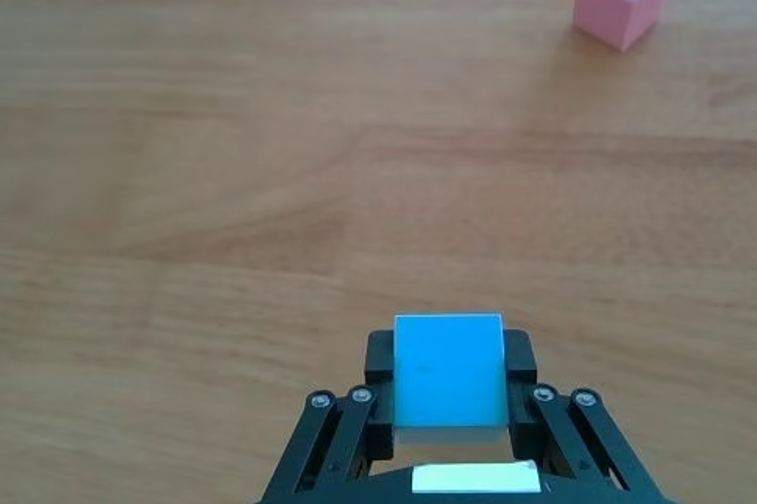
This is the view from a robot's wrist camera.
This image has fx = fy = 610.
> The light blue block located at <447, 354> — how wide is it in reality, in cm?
about 2.8 cm
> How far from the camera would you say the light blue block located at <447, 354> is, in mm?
about 159 mm
